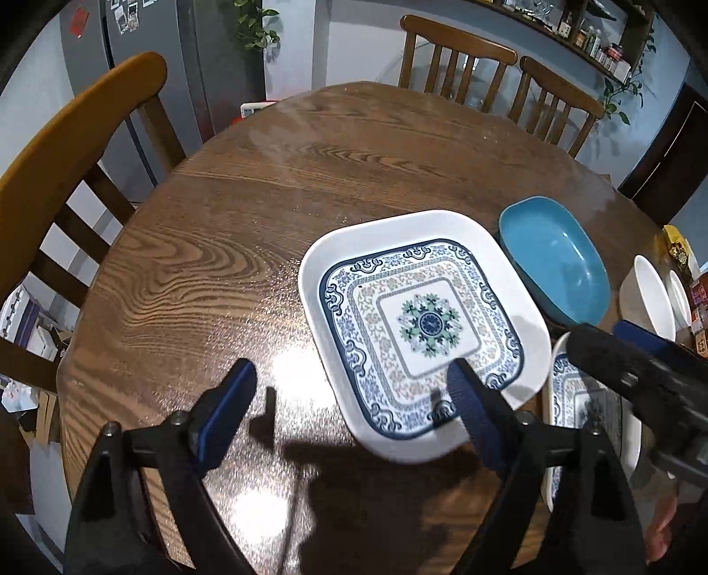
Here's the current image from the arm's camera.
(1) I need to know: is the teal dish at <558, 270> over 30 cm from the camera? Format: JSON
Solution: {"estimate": false}
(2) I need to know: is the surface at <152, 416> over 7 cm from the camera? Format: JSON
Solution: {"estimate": true}
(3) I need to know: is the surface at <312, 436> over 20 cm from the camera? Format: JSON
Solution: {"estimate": false}
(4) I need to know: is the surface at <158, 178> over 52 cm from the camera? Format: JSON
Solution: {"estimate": true}
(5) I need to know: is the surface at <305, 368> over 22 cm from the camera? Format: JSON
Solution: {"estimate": false}
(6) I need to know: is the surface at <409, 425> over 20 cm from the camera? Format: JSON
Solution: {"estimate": false}
